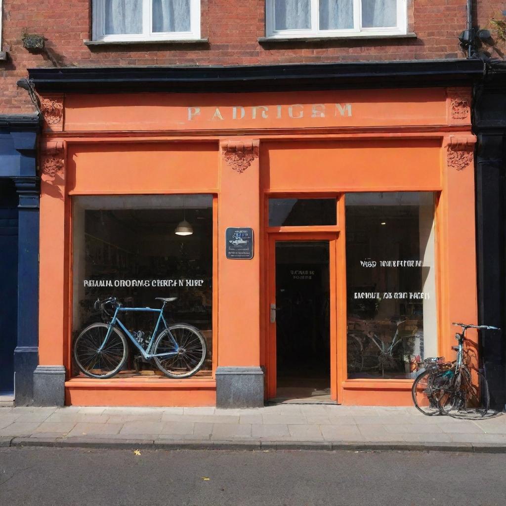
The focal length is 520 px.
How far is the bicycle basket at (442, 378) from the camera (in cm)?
711.3
